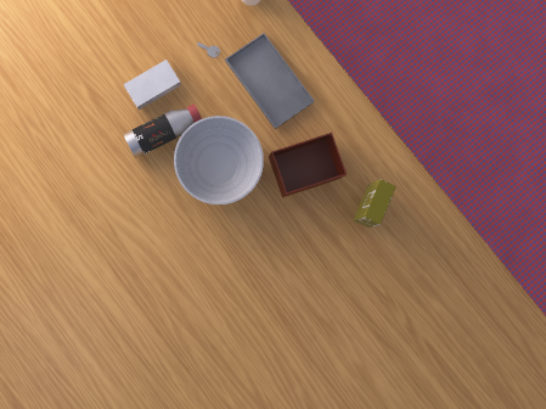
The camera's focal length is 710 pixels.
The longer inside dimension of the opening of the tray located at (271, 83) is 134 mm.
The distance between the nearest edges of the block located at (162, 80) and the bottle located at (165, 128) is 29 mm.
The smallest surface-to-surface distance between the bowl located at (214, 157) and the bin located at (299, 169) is 15 mm.
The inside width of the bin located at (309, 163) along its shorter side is 64 mm.
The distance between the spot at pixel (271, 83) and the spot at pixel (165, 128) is 190 mm.
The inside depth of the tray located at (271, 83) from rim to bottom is 8 mm.
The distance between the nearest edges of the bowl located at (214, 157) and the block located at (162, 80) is 81 mm.
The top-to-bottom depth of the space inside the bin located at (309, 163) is 49 mm.
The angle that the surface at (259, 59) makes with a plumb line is 90°.
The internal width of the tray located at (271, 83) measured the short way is 73 mm.
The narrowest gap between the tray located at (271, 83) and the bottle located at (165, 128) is 85 mm.
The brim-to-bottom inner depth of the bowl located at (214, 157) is 58 mm.
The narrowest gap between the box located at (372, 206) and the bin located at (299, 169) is 43 mm.
